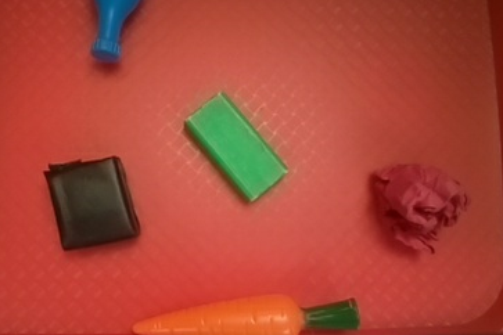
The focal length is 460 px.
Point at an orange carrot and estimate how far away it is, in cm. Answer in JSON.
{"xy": [241, 321], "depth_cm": 25.5}
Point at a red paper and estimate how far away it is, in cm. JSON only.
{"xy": [419, 204], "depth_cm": 23.3}
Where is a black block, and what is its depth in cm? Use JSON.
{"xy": [93, 201], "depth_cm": 25.8}
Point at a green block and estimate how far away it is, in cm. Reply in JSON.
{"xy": [236, 147], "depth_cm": 25.9}
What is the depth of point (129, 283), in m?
0.27
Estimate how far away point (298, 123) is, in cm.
27.4
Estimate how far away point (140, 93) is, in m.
0.27
